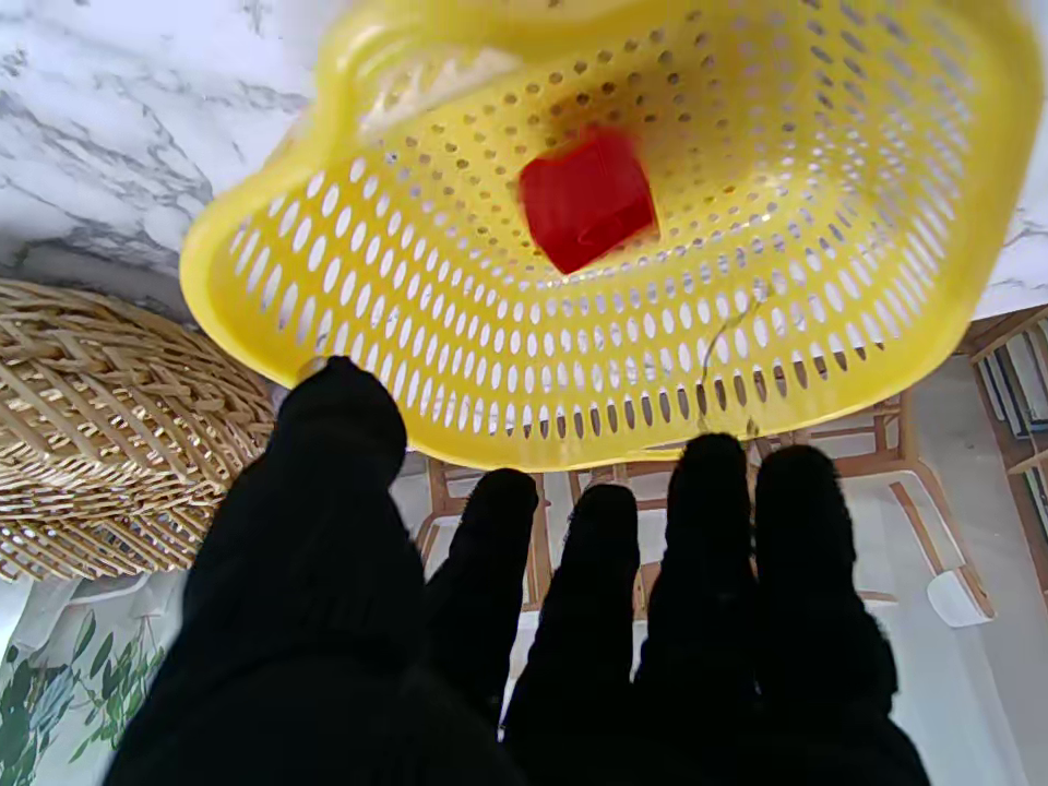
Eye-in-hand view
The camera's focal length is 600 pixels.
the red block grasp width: 3.5 centimetres.
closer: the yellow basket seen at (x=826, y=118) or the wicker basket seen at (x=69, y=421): The yellow basket.
